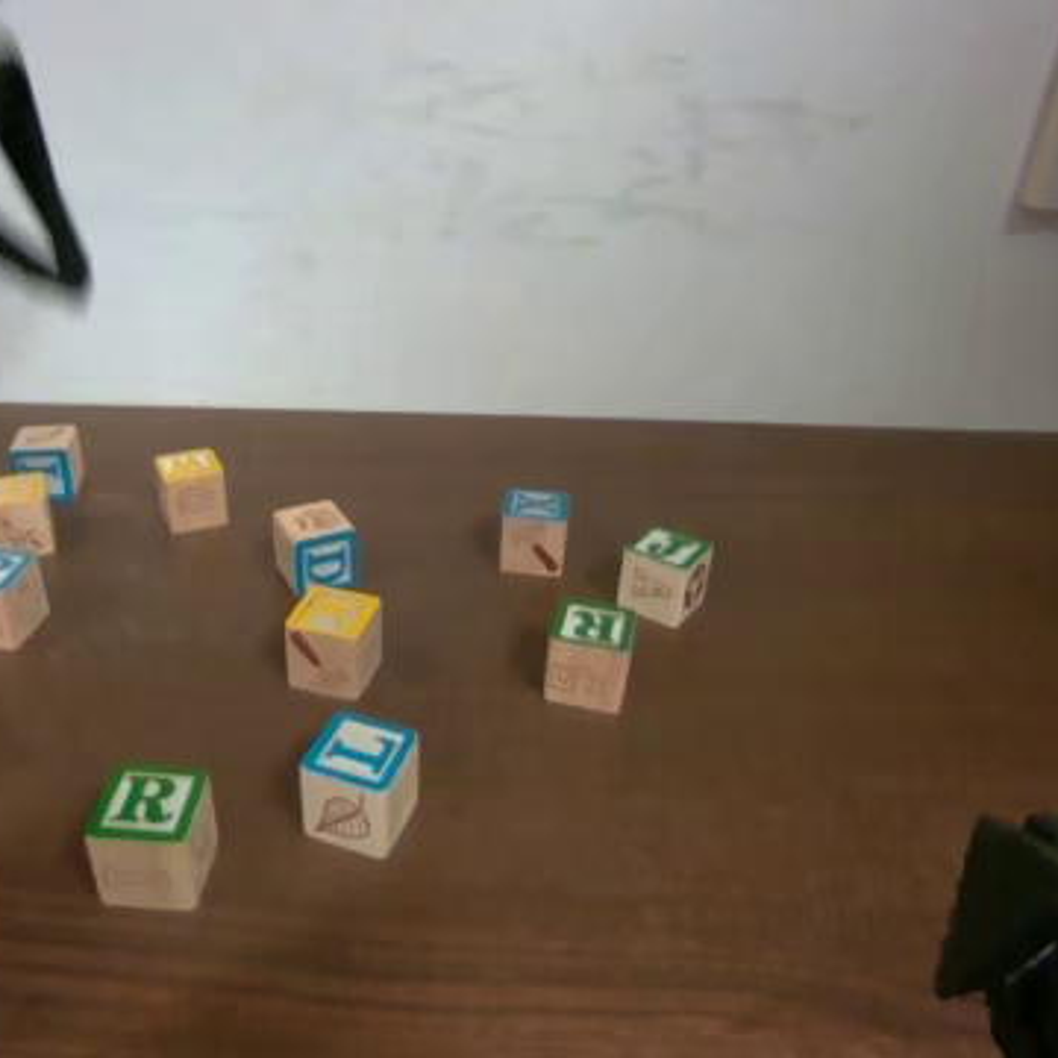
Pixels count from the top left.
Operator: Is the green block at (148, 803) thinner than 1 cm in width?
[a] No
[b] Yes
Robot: a
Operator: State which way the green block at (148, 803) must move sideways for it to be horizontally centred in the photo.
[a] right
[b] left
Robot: a
